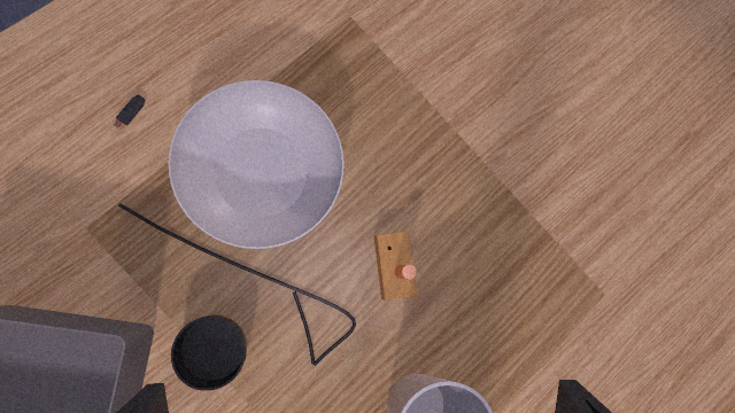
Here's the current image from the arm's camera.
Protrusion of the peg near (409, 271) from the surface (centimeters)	3.5
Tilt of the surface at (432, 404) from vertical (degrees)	90
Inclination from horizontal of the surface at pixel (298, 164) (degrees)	0
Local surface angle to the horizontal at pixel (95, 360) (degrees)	0
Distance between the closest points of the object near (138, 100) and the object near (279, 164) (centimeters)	6.1
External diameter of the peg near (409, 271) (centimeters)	1.3
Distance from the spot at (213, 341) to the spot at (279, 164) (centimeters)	18.0
